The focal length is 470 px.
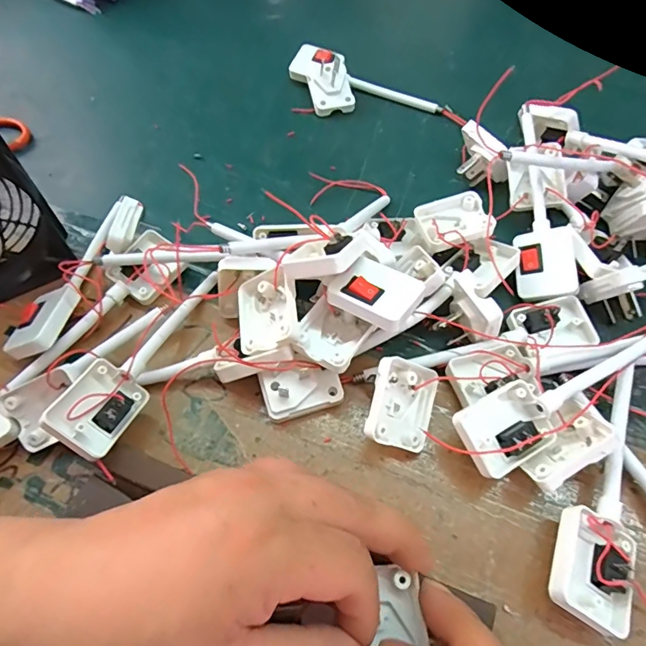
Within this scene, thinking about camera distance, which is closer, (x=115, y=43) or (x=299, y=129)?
(x=299, y=129)

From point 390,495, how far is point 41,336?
0.228 m

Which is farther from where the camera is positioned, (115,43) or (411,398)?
(115,43)

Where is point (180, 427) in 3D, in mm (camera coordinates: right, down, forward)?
(-86, 63, 285)

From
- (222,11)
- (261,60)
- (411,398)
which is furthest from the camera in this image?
(222,11)

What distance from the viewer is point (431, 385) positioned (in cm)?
27.6

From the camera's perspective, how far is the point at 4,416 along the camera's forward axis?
0.272 metres

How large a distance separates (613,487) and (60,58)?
65.0cm

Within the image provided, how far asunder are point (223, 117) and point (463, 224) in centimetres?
26.3

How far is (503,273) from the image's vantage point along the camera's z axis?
1.052 feet

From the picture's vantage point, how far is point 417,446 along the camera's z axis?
0.879ft

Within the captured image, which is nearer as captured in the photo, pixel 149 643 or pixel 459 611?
pixel 149 643

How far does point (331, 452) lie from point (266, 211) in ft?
0.690

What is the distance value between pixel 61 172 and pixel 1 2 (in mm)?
382

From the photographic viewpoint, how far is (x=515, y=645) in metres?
0.225

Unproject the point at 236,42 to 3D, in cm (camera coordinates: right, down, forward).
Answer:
(-9.5, -30.9, 52.0)

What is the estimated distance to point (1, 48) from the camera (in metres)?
0.540

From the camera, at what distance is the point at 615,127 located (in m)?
0.421

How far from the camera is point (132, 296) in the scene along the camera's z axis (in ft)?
1.076

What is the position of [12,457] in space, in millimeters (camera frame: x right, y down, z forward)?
(-183, 79, 278)

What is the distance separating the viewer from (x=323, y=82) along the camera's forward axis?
17.54 inches

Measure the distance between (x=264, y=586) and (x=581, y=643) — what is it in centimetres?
17.1

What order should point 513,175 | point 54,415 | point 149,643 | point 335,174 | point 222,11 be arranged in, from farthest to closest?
1. point 222,11
2. point 335,174
3. point 513,175
4. point 54,415
5. point 149,643
